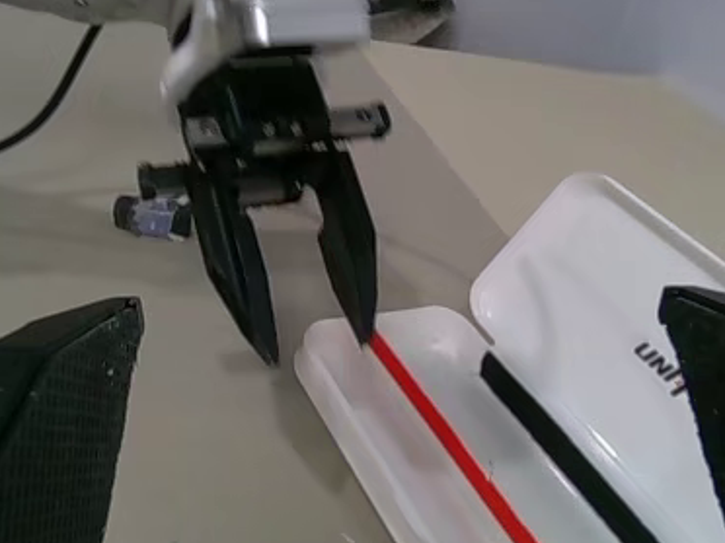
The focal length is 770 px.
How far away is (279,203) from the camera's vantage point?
0.30 m

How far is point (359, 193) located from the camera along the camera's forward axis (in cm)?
30.1

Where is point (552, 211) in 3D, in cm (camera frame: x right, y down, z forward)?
(8.4, -2.7, 34.1)

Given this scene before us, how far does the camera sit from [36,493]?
0.07m

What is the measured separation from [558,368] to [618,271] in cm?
4.7

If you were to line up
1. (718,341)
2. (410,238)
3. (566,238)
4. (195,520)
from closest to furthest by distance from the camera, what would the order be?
(718,341) < (195,520) < (566,238) < (410,238)

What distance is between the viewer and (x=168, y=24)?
309mm

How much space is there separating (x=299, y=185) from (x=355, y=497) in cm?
12.0

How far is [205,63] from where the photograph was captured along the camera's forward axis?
264 mm

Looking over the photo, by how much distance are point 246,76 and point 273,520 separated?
15.5 centimetres

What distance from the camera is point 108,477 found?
89mm

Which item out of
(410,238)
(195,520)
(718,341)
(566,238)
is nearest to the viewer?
(718,341)

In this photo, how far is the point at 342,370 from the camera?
32.6 cm

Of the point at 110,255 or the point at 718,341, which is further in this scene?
the point at 110,255

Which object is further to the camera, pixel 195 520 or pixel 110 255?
pixel 110 255

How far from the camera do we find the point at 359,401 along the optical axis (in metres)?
0.32

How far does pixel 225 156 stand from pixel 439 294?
167 mm

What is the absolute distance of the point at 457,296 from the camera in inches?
16.23

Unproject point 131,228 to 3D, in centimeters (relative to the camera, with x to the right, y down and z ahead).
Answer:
(-11.2, -2.1, 36.9)

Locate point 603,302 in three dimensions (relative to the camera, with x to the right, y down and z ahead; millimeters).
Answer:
(99, 13, 320)

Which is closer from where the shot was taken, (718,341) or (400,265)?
(718,341)

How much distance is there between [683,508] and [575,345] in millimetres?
75

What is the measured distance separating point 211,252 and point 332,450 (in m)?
0.09
